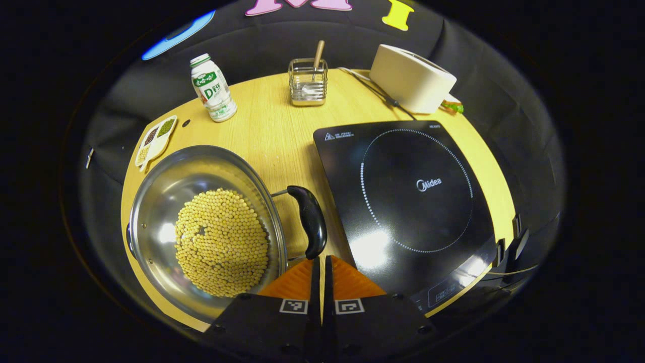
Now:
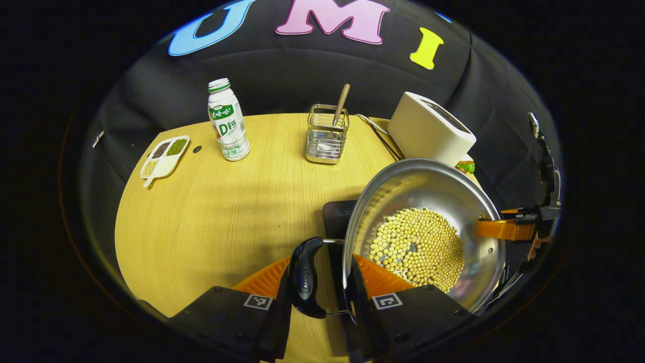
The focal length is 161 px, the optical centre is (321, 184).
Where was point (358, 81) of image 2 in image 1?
[334, 41]
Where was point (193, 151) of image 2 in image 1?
[182, 126]
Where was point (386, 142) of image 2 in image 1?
[370, 86]
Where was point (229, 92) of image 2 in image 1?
[209, 62]
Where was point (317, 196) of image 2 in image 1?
[308, 133]
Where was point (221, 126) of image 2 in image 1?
[207, 90]
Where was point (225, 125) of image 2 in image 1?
[210, 89]
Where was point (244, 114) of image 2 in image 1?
[227, 81]
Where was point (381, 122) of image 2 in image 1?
[363, 72]
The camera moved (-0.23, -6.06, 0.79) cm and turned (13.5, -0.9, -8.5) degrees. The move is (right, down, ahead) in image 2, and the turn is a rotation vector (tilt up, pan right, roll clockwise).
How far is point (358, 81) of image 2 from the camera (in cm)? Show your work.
Same point in image 1: (334, 41)
Lens distortion: too large to triangulate
Estimated depth ≈ 45.4 cm
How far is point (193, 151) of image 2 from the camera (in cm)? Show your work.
Same point in image 1: (182, 126)
Lens distortion: too large to triangulate
Estimated depth ≈ 32.1 cm
